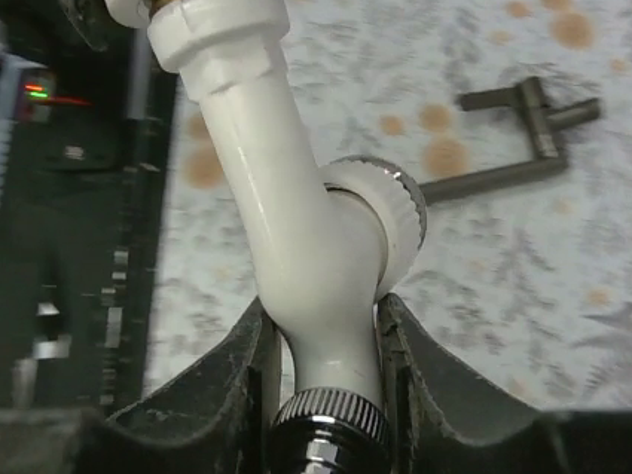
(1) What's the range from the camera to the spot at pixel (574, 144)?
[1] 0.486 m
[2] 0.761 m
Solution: 1
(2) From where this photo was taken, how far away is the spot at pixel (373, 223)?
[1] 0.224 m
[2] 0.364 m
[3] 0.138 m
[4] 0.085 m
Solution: 3
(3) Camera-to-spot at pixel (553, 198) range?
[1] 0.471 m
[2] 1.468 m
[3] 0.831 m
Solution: 1
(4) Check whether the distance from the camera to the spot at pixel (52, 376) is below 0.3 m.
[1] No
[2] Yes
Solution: 1
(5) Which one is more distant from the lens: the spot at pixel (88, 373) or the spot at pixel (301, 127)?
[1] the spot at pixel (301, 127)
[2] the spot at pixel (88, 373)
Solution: 2
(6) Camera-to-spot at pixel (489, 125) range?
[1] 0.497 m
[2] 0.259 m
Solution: 1
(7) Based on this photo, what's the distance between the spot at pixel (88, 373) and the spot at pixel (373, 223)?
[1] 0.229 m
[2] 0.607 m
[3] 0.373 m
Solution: 3
